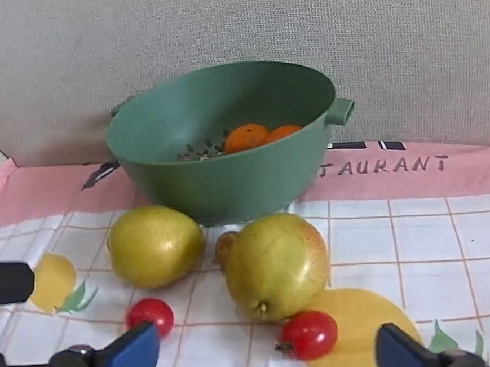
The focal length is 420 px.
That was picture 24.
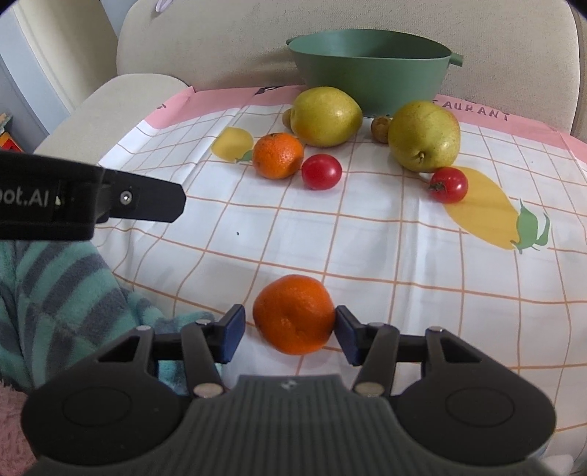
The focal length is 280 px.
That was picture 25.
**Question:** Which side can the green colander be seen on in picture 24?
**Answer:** left

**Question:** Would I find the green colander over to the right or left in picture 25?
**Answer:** right

